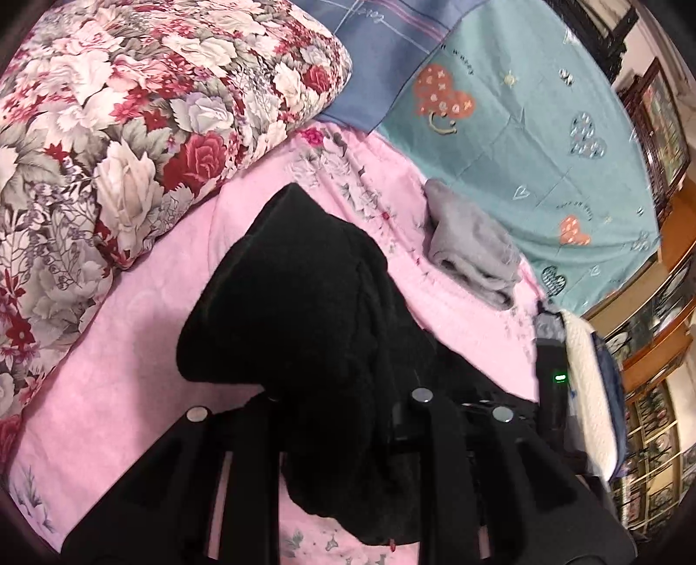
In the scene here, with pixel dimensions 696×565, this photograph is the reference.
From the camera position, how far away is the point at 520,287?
25.89 inches

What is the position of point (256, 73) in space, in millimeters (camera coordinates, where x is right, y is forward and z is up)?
(-106, 233, 240)

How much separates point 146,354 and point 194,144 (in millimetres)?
162

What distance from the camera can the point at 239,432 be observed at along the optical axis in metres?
0.065

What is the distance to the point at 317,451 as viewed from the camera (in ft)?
0.269

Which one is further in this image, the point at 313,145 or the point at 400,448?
the point at 313,145

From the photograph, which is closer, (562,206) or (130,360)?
(130,360)

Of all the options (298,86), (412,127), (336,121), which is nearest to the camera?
(298,86)

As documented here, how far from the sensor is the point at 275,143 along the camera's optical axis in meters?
0.317

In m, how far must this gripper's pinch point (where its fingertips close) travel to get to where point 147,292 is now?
0.159

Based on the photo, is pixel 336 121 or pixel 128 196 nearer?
pixel 128 196

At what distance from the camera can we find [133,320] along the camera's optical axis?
146mm

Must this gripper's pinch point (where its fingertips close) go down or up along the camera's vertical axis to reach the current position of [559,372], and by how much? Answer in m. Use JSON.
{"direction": "down", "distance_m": 0.032}

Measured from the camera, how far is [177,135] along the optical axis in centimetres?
15.1

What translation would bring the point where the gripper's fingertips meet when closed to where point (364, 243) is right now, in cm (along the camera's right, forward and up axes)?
(1.0, 1.2, 5.3)

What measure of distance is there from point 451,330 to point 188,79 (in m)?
0.444

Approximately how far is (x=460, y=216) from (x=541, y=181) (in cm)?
36.5

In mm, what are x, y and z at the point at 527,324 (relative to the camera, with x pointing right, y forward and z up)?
(477, 587, -123)

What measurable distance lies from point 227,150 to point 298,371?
0.224 meters

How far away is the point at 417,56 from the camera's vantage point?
39.1 cm

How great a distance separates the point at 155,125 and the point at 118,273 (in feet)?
0.374

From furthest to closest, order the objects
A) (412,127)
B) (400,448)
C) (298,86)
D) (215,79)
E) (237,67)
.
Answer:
1. (412,127)
2. (298,86)
3. (237,67)
4. (215,79)
5. (400,448)

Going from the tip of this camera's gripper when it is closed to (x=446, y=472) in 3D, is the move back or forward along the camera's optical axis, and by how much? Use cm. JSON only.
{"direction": "back", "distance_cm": 8.0}

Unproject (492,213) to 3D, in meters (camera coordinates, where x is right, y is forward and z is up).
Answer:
(0.397, 0.645, 0.176)

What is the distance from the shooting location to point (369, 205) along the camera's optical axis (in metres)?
0.422

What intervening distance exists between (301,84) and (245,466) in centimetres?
41.4

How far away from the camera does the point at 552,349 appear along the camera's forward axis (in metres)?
0.144
